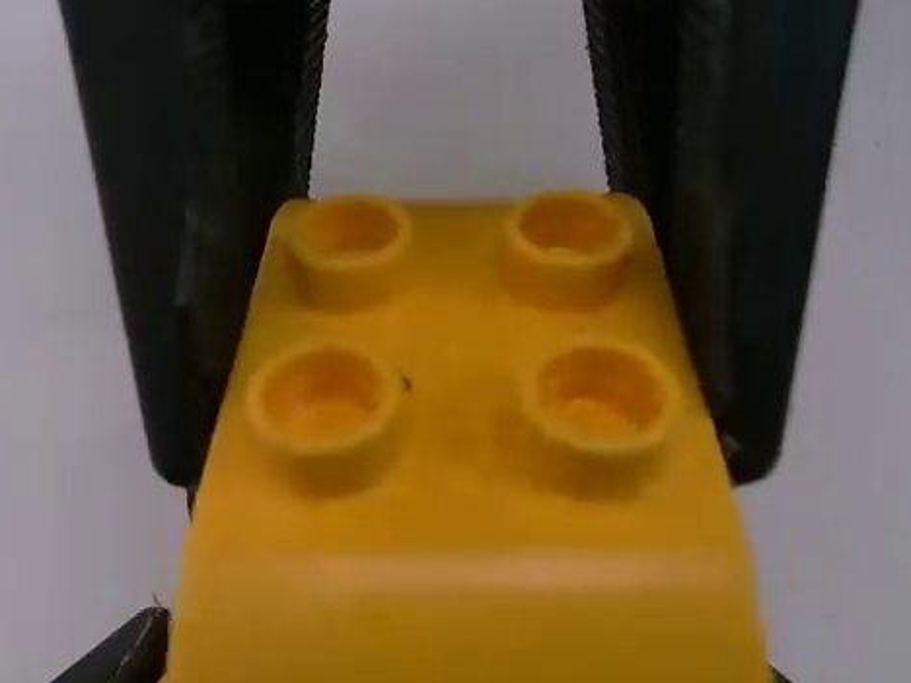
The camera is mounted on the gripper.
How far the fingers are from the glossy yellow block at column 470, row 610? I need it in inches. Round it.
About 2 in straight-line.
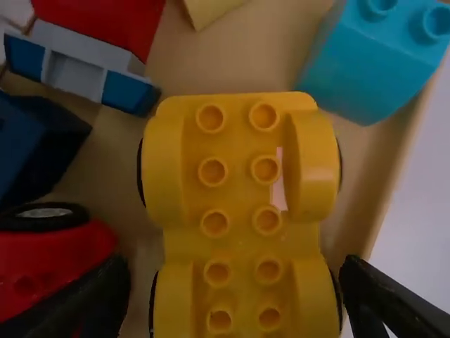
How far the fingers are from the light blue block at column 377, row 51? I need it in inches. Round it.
About 3 in straight-line.
